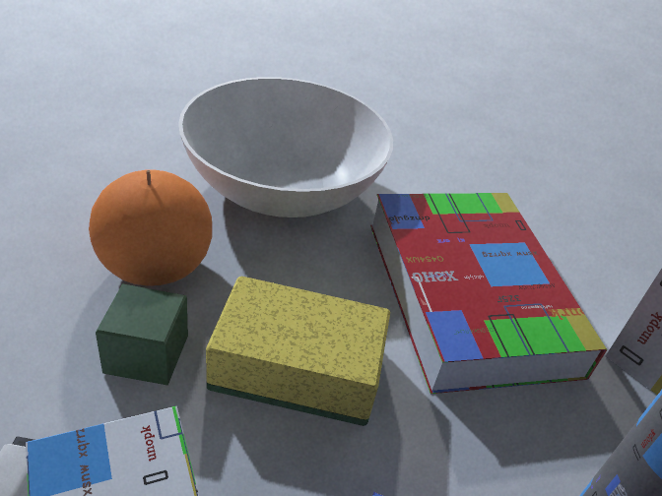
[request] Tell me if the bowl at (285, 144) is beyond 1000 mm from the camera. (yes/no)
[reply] no
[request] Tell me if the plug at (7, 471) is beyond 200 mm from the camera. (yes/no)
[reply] yes
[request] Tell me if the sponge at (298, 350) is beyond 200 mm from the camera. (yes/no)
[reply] yes
